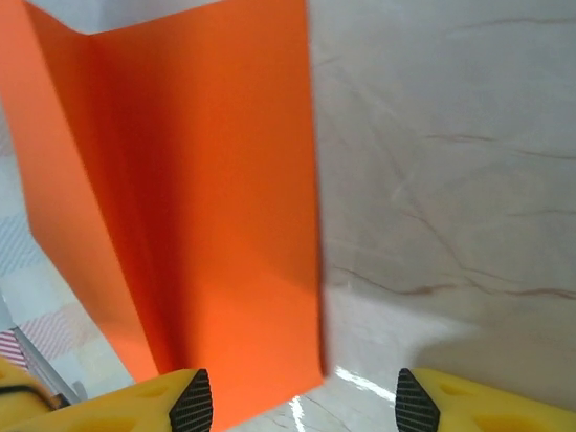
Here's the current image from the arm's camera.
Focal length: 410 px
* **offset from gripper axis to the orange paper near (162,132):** 4.0 cm left and 4.7 cm up
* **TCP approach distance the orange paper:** 5.0 cm
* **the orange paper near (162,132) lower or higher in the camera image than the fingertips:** higher
